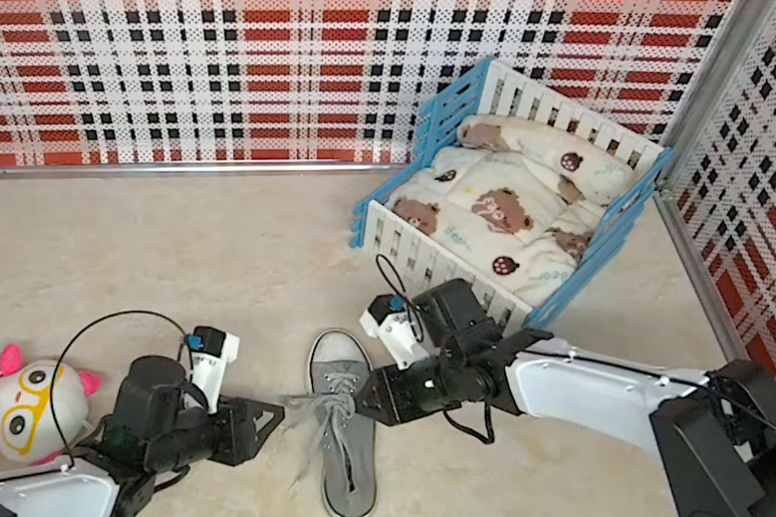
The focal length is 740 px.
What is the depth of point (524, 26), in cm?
108.5
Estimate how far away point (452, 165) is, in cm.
109.6
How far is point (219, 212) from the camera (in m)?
1.183
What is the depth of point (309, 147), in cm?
127.6
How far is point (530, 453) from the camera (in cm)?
92.2
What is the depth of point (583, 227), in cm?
104.1
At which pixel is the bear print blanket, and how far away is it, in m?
(529, 209), 1.039 m
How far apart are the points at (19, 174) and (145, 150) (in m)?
0.224
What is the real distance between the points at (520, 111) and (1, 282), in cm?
81.7
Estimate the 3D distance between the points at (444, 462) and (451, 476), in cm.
1.8
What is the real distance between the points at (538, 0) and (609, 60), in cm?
16.5
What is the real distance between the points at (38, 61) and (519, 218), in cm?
75.8
